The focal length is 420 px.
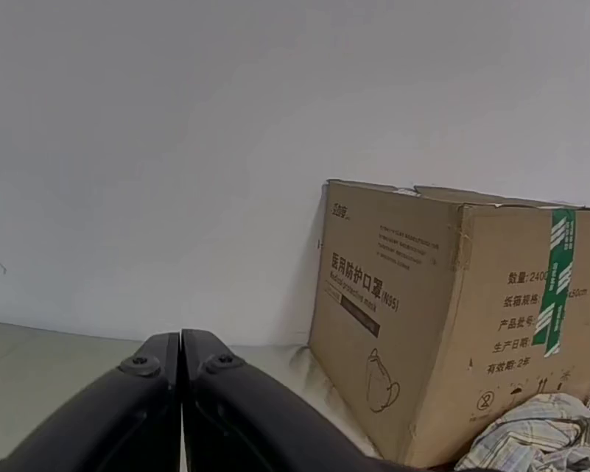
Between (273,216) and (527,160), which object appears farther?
(527,160)

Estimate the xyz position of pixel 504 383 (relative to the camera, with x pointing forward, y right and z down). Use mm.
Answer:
(733, 409, 289)

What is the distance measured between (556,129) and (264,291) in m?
1.252

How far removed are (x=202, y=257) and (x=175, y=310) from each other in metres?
0.175

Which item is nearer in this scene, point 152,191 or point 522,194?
point 152,191

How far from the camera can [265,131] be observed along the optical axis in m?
1.135

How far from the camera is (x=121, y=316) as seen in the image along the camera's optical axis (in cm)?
111.8

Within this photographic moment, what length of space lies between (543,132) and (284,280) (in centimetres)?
110.3

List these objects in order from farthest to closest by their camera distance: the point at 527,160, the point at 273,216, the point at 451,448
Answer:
1. the point at 527,160
2. the point at 273,216
3. the point at 451,448

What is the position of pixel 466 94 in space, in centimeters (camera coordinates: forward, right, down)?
(128.8, 58.9, -43.3)

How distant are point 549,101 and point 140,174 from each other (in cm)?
148.4

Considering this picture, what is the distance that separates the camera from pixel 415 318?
29.70 inches

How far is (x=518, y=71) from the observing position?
4.381 feet

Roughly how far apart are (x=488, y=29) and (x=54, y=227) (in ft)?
5.071

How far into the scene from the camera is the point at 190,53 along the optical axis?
103.5 cm

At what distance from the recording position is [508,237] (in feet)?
2.196

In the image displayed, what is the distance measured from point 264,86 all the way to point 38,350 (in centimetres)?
93.7

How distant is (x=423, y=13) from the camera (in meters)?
1.199

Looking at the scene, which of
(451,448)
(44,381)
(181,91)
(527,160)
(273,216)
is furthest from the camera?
(527,160)

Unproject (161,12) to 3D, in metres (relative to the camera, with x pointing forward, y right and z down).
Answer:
(0.989, -0.348, -0.612)

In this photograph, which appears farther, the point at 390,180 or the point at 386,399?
the point at 390,180

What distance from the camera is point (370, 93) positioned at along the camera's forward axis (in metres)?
1.196

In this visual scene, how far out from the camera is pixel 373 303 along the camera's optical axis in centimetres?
91.7
